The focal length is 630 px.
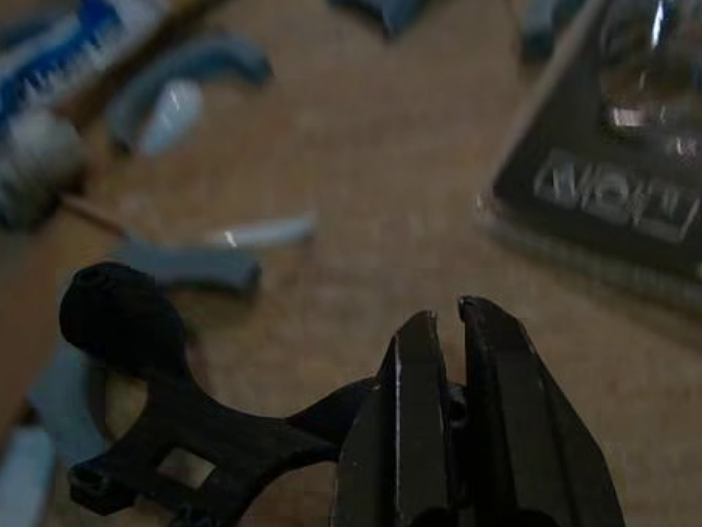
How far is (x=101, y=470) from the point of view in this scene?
0.372 ft

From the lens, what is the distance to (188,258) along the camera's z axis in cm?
16.3

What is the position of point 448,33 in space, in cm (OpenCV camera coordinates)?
(3.2, -7.6, 20.2)

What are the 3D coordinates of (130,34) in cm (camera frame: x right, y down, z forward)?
(-8.4, -8.8, 24.5)

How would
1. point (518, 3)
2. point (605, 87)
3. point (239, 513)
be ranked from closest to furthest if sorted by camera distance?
point (239, 513)
point (605, 87)
point (518, 3)

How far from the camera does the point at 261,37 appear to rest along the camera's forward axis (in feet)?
0.776

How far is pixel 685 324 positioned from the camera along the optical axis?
12.2 cm

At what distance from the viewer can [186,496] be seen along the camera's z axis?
0.376ft

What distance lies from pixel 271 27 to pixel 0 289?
12.9cm

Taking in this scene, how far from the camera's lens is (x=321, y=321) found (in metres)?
0.152

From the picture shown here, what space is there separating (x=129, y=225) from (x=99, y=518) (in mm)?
85

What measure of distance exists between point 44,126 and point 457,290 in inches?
6.18

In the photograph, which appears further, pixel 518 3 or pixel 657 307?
pixel 518 3

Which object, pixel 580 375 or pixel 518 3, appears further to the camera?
pixel 518 3

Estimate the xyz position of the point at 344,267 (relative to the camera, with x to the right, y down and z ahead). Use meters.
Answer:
(-0.001, 0.001, 0.160)

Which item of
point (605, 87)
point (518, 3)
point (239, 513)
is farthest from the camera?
point (518, 3)

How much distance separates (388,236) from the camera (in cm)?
16.1

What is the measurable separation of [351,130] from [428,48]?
4.1 centimetres

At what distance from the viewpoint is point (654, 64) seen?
0.469 feet

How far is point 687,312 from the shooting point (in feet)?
0.405

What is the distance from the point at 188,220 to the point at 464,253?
0.085 m

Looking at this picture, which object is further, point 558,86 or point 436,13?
point 436,13

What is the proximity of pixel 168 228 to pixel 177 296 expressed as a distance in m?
0.031
